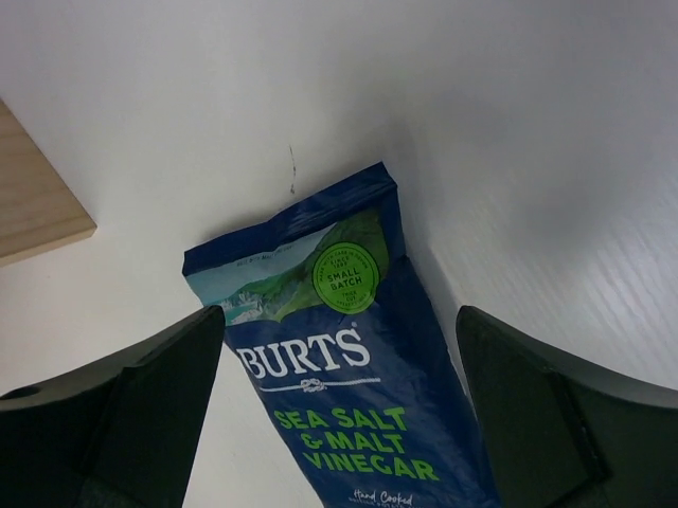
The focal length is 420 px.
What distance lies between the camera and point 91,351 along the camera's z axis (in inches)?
13.71

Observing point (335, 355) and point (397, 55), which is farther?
point (335, 355)

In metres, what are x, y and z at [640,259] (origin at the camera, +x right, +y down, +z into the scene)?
(0.111, 0.000, 0.153)

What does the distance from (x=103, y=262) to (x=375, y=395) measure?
0.738 feet

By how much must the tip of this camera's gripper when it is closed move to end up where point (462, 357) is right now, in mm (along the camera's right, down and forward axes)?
(43, 15, -6)

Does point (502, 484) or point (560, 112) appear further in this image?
point (560, 112)

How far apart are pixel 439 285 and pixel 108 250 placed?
23.1 centimetres

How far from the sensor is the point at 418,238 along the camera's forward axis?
0.187 meters

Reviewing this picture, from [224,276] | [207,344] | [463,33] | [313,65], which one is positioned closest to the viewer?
[207,344]

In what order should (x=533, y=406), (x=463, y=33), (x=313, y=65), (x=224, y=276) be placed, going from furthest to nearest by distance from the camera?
(x=224, y=276) → (x=313, y=65) → (x=463, y=33) → (x=533, y=406)

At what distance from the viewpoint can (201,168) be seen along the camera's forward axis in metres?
0.227

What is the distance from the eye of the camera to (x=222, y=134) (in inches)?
8.40

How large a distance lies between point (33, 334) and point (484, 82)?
0.434 m

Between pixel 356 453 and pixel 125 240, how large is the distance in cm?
20.0

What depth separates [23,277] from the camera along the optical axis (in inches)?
13.88

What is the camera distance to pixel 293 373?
8.02 inches

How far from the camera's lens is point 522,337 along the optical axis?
10.8 centimetres

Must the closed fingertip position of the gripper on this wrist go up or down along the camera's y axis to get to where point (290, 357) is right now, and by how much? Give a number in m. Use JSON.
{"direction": "down", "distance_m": 0.028}

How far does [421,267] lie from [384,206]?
1.54 inches

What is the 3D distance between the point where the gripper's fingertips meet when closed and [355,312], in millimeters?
27

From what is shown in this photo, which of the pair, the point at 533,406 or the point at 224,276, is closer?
the point at 533,406

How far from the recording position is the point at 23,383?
0.430m

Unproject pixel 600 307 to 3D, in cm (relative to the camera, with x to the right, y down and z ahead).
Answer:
(10.3, 2.0, 16.5)

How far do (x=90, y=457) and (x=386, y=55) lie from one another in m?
0.162

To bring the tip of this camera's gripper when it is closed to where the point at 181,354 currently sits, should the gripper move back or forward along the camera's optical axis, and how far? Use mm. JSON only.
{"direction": "back", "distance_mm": 39}

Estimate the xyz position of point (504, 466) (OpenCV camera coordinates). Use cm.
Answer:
(4.2, 5.3, 10.6)

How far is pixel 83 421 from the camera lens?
6.9 cm
